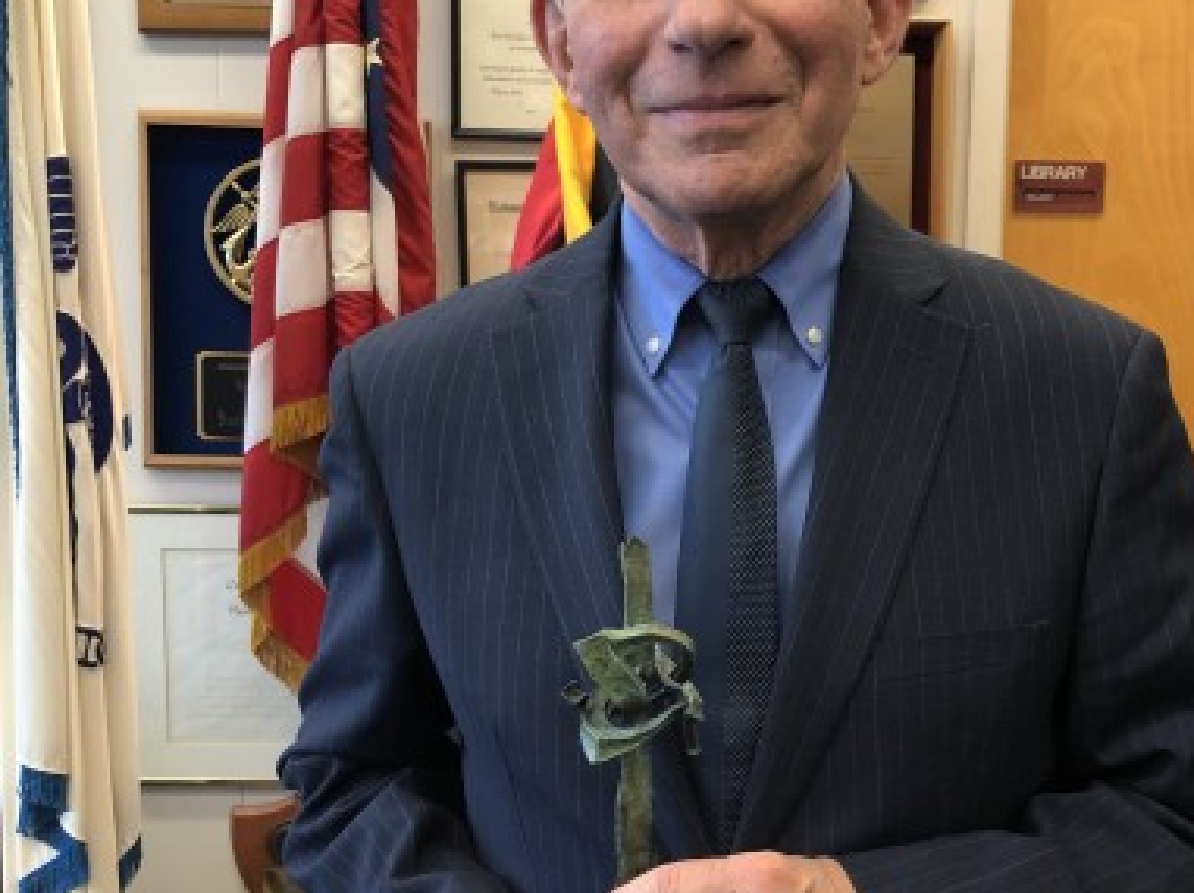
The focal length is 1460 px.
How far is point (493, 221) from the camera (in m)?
2.223
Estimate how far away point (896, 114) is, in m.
2.213
